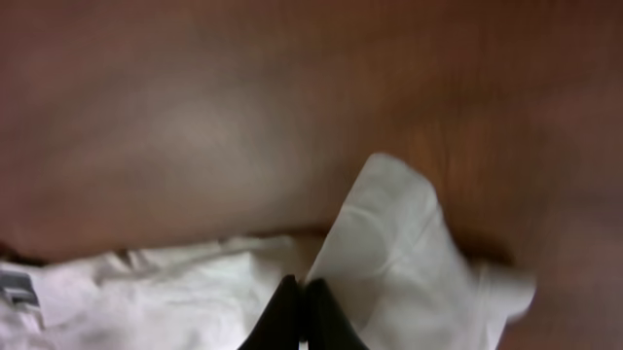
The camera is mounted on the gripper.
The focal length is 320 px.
To land the fingertips on the white garment located at (173, 297), translate the gripper 11.2 centimetres left, 12.9 centimetres down and 12.0 centimetres forward.
